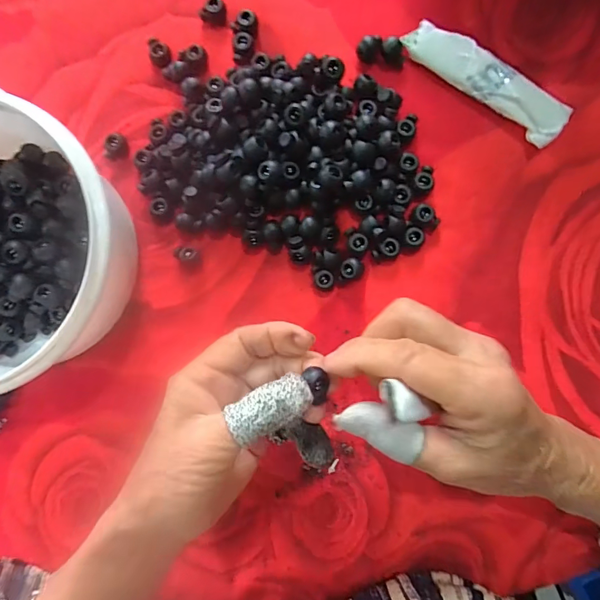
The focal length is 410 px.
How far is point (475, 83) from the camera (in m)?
0.260
